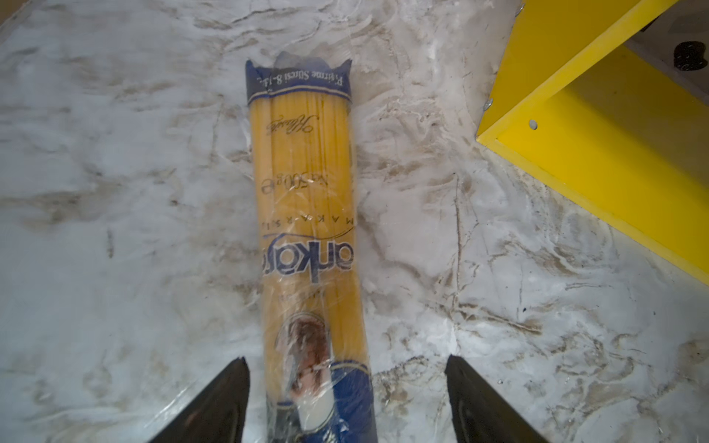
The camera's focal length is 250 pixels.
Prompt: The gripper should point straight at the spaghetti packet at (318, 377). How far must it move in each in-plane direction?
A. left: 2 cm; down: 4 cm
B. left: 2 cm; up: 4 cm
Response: A.

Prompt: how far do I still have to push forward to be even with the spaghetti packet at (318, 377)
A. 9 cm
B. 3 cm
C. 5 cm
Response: B.

